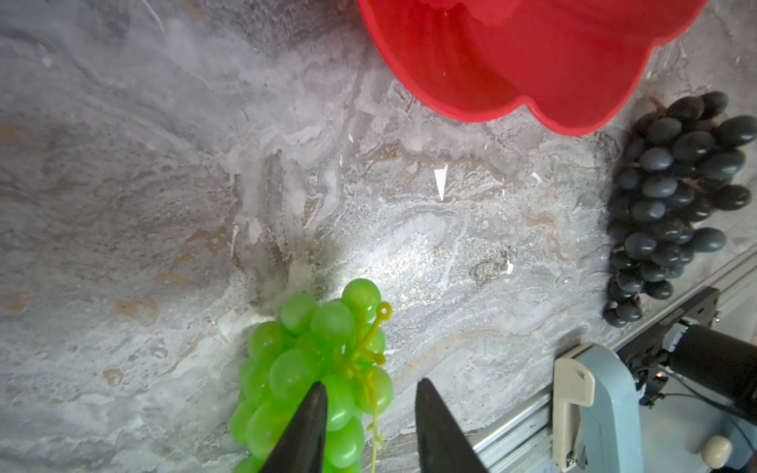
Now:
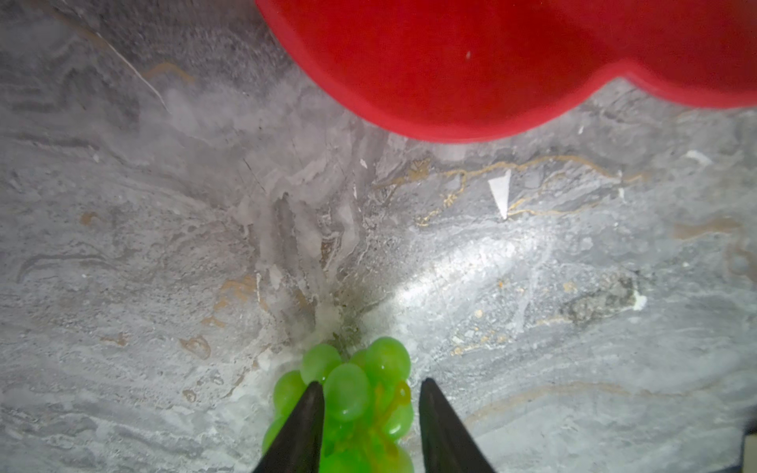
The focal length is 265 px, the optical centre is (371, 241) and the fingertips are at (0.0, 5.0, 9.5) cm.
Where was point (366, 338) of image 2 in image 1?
[332, 295]
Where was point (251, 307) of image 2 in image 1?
[221, 262]
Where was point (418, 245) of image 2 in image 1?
[383, 213]
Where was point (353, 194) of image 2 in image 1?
[339, 162]
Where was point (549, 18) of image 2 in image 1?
[483, 68]
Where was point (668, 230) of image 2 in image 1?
[523, 220]
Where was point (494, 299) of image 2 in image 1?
[431, 263]
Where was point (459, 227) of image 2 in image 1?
[413, 202]
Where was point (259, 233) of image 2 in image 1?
[245, 185]
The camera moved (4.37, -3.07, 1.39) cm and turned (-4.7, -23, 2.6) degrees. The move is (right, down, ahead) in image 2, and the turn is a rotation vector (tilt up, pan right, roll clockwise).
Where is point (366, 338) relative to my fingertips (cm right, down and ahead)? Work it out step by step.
Same point in image 1: (332, 295)
Lens distortion: small
With the camera's turn undone = (332, 295) rotated by (4.7, 23, -2.6) degrees = (442, 273)
Parallax in x = 442 - 366 = 76 px
Pixels from centre = 442 - 371 = 71 px
Depth = (focal length * move right - pixels from centre * move ahead) / parallax = (265 * 4.37 - 71 * 1.39) / 76 = (1158.05 - 98.69) / 76 = 1059.36 / 76 = 13.9 cm
Right of the camera ≈ -0.3 cm
Down from the camera ≈ 4.7 cm
From the fingertips = (right, down, depth) - fingertips = (-0.3, 4.7, 13.9) - (0.0, 5.0, 9.5) = (-0.3, -0.3, 4.4) cm
Between the fingers? no
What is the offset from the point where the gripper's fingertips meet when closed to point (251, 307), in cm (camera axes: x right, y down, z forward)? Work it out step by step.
Same point in image 1: (221, 262)
Lens distortion: small
With the camera's turn undone = (221, 262) rotated by (4.7, 23, -2.6) degrees = (342, 242)
Parallax in x = 342 - 251 = 91 px
Pixels from centre = 342 - 371 = -29 px
Depth = (focal length * move right - pixels from centre * move ahead) / parallax = (265 * 4.37 - (-29) * 1.39) / 91 = (1158.05 - (-40.31)) / 91 = 1198.36 / 91 = 13.2 cm
Right of the camera ≈ -6.0 cm
Down from the camera ≈ 3.1 cm
From the fingertips = (right, down, depth) - fingertips = (-6.0, 3.1, 13.2) - (0.0, 5.0, 9.5) = (-6.0, -1.9, 3.7) cm
Between the fingers? no
